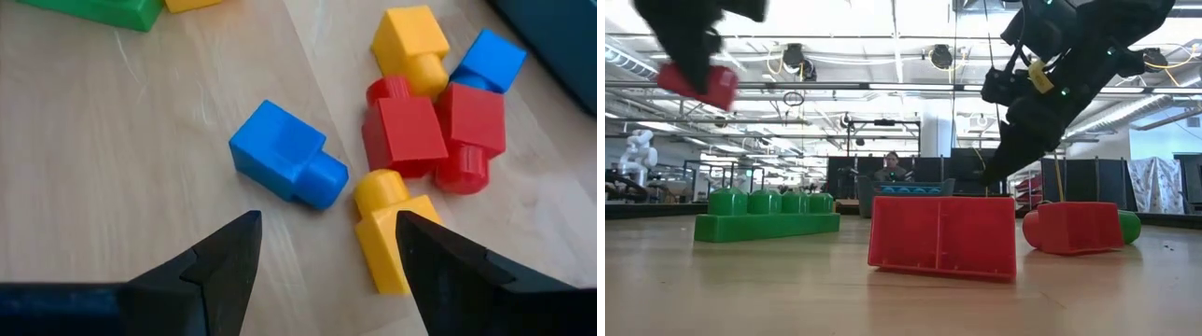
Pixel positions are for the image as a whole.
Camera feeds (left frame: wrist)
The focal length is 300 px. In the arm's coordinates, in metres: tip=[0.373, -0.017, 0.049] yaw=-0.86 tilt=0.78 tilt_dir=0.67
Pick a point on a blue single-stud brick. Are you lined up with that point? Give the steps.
Blue single-stud brick: at (286, 153)
Going straight down, the gripper lands at: (315, 248)
Gap right in the picture ~ -0.016 m
Gap up in the picture ~ 0.039 m
Picture right, in the arm's axes = (cos(yaw), sin(yaw)) = (cos(-0.86), sin(-0.86)) = (0.652, -0.758)
Picture up, in the arm's axes = (-sin(yaw), cos(yaw)) = (0.758, 0.652)
Move = gap right * picture right + gap up * picture up = -0.016 * (0.652, -0.758) + 0.039 * (0.758, 0.652) = (0.019, 0.038) m
Target = tip + move = (0.373, -0.017) + (0.019, 0.038) = (0.392, 0.021) m
Length of the move = sqrt(0.019**2 + 0.038**2) = 0.042 m
Lined up (within 0.02 m)? 0.042 >= 0.02, so no
